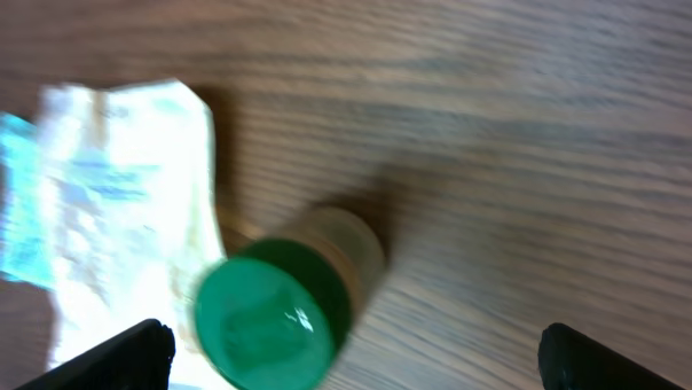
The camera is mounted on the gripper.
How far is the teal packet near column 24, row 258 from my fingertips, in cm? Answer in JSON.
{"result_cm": 30.5}
